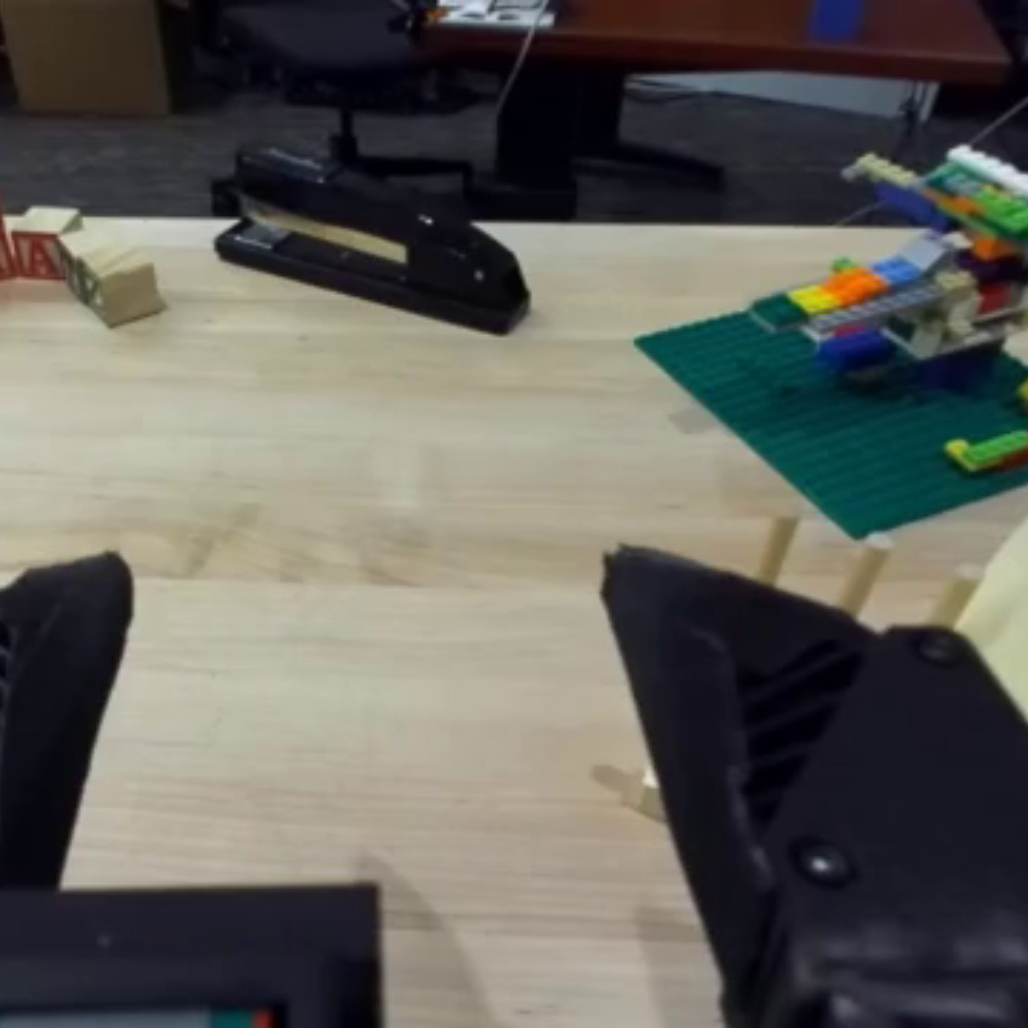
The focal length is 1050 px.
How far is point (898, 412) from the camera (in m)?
0.474
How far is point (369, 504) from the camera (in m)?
0.437
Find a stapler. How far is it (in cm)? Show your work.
Location: (338, 229)
Endpoints: (359, 294), (389, 184)
Apparent size = √((389 − 359)² + (294 − 184)²) = 114 px
True size ≈ 5.9 cm
Distance = focal length × true size ÷ apparent size = 1050 × 5.9 ÷ 114 = 54.3 cm
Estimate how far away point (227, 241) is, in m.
0.596
